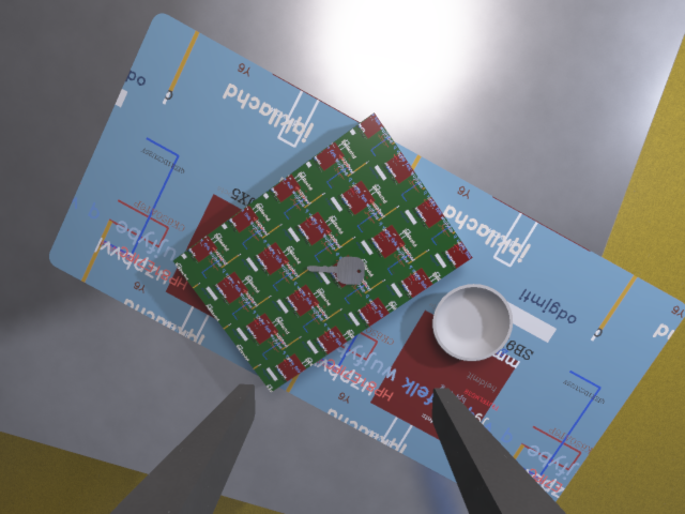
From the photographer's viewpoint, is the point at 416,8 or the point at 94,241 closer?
the point at 416,8

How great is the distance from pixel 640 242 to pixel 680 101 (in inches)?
16.82

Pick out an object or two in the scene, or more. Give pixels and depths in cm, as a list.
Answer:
- key (345, 270): 34.8 cm
- book (320, 230): 34.8 cm
- bowl (472, 322): 37.3 cm

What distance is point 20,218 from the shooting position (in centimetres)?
38.4

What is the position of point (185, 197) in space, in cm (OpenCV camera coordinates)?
(-16.3, -6.2, 37.4)

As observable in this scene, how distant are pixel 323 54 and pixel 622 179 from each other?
0.32 m

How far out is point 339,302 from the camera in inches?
13.98

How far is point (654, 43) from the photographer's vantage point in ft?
1.12

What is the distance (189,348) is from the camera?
1.289 ft

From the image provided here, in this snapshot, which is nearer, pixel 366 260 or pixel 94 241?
pixel 366 260

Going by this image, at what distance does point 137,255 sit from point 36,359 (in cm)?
17.0

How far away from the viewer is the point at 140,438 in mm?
407

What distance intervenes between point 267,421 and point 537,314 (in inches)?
12.33

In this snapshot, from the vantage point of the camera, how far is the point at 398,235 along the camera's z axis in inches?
13.60

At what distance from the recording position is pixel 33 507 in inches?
51.39

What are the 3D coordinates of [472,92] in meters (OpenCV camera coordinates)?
(0.127, -0.161, 0.352)

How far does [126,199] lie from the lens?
1.236 ft
